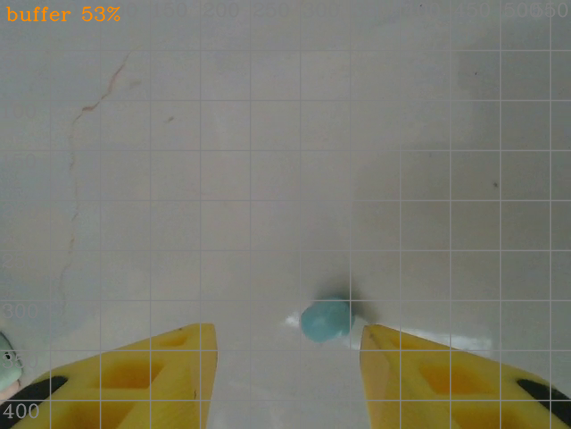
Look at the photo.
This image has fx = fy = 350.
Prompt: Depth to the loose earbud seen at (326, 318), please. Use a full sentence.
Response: In camera coordinates, the loose earbud seen at (326, 318) has a depth of 13.0 centimeters.

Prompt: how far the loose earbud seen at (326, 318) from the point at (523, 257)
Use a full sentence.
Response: Between the loose earbud seen at (326, 318) and the point at (523, 257), the distance is 6.6 centimeters.

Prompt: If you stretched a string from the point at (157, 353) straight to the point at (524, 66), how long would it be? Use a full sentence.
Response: The straight-line distance between the point at (157, 353) and the point at (524, 66) is 11.1 centimeters.

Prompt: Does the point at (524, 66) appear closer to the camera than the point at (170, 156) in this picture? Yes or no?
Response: yes

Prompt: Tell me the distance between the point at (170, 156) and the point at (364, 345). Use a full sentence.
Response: The straight-line distance between the point at (170, 156) and the point at (364, 345) is 11.8 centimeters.

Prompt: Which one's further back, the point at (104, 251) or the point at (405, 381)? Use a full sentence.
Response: When the point at (104, 251) and the point at (405, 381) are compared by camera distance, the farther is the point at (104, 251).

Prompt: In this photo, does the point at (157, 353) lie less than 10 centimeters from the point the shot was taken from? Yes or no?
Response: yes

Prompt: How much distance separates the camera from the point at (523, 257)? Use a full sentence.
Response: The point at (523, 257) is at a depth of 10.2 centimeters.

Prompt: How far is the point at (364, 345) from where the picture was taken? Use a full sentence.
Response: The point at (364, 345) lies at roughly 9.0 centimeters from the camera.

